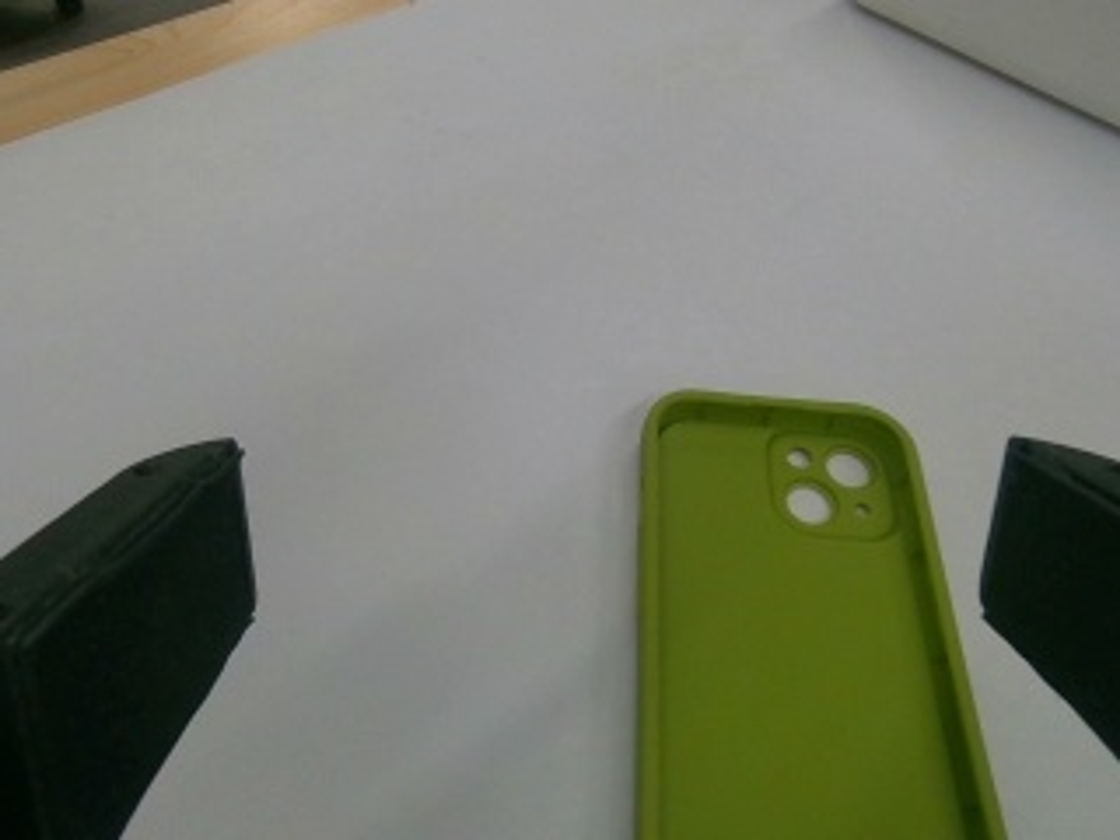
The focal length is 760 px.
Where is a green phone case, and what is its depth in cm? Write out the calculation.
Pixel: (810, 743)
Opposite edges: (642, 616), (950, 616)
Size in pixels = 950 − 642 = 308 px
Actual size ≈ 7.7 cm
Distance = focal length × actual size ÷ size in pixels = 760 × 7.7 ÷ 308 = 19.0 cm
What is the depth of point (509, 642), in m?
0.188
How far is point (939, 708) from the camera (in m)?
0.178
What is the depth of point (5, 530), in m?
0.202
